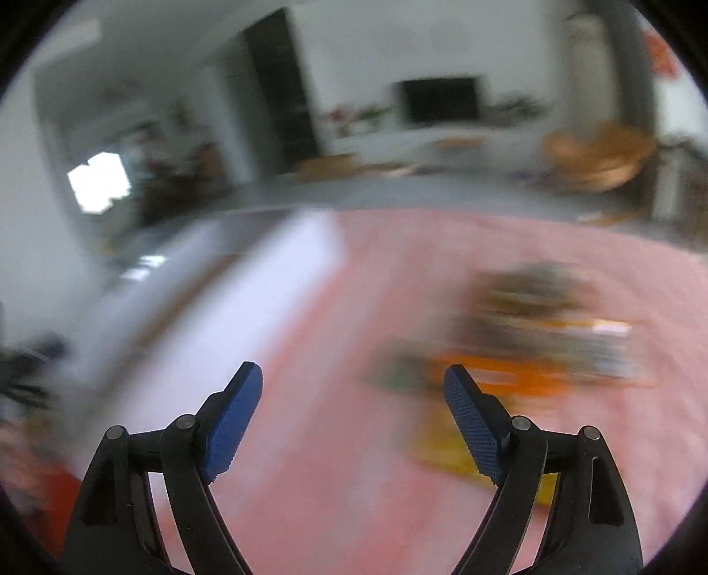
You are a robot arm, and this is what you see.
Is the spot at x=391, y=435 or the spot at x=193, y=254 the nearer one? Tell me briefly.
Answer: The spot at x=391, y=435 is closer to the camera.
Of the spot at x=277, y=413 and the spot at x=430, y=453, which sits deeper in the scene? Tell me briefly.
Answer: It's the spot at x=277, y=413.
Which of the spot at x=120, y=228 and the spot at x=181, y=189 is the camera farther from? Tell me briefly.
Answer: The spot at x=181, y=189, it's more distant.
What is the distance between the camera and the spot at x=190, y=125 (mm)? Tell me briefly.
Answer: 3254 mm.
